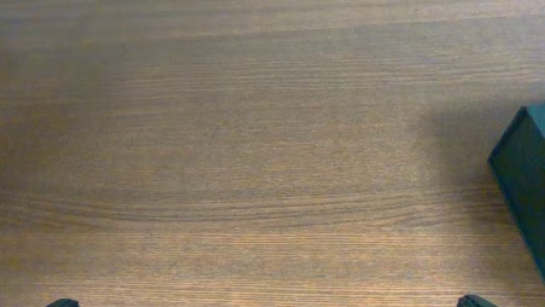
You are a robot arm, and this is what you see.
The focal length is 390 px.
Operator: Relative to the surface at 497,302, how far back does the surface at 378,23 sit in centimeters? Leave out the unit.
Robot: 19.9
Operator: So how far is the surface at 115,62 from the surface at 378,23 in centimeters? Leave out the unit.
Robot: 34.4
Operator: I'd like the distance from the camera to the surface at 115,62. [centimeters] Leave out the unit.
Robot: 52.1
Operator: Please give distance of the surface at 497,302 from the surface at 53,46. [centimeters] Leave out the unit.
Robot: 61.0
